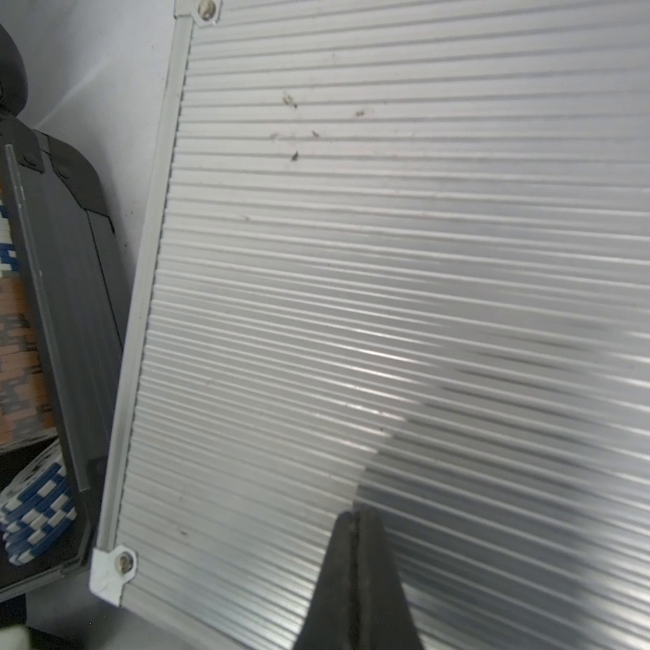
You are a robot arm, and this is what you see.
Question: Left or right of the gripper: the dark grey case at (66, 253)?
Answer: left

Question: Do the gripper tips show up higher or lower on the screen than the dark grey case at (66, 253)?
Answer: lower

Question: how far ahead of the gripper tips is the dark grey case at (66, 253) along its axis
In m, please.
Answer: about 0.109 meters

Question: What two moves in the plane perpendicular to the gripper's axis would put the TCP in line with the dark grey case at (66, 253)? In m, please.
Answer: left: 0.145 meters / up: 0.037 meters

